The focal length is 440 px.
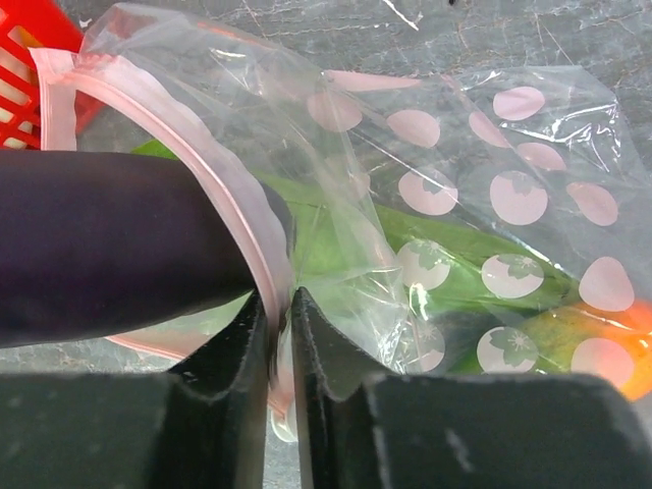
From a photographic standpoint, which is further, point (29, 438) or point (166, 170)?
point (166, 170)

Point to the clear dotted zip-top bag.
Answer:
(466,203)

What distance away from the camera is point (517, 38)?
0.299 metres

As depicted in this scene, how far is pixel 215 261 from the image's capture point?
0.398 feet

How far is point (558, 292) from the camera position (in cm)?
26.4

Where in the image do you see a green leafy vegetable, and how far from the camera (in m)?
[426,239], 0.275 m

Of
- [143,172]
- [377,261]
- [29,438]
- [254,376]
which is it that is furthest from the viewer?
[377,261]

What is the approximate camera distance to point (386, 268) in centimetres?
26.1

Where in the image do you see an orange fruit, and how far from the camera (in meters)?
(649,341), 0.245 meters

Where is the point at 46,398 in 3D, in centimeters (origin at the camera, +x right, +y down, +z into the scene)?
(-2.1, 1.2, 3.1)

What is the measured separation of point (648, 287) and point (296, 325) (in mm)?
259

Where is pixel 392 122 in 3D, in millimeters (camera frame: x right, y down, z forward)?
(44, -81, 299)

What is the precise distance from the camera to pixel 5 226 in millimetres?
81

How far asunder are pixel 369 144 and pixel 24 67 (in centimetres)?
20.9

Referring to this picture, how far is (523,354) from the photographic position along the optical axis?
0.255m

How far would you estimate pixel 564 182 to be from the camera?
0.940 feet

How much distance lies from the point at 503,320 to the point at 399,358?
6.3 centimetres

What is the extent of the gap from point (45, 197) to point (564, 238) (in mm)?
279

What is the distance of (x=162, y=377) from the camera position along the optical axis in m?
0.034

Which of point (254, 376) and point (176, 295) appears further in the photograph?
point (176, 295)
